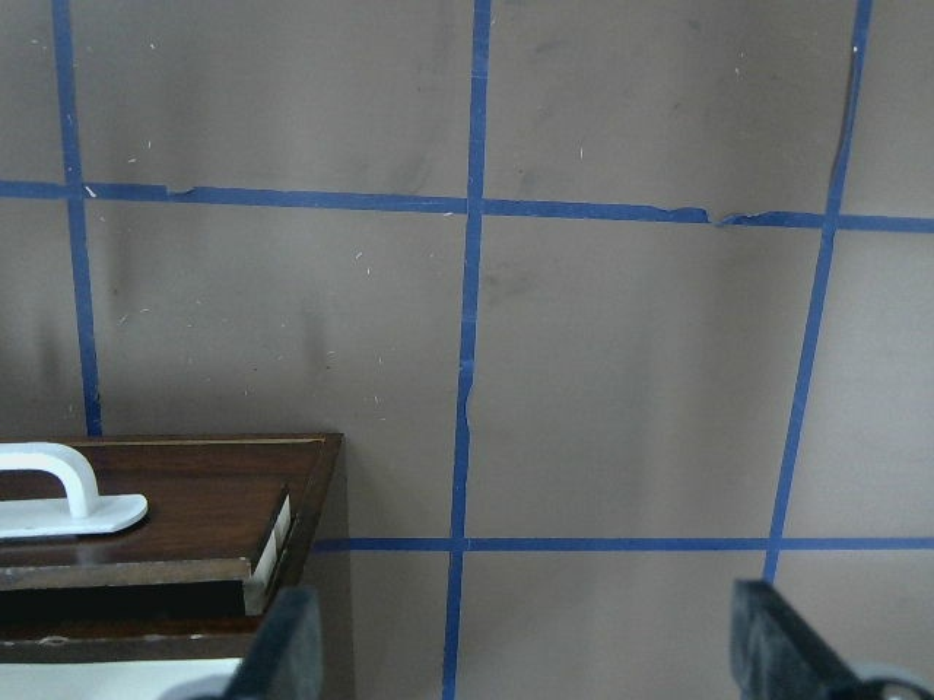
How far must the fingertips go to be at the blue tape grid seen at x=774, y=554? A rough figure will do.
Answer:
42 centimetres.
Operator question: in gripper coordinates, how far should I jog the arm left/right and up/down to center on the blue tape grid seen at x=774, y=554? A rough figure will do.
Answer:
21 centimetres right / 13 centimetres down.
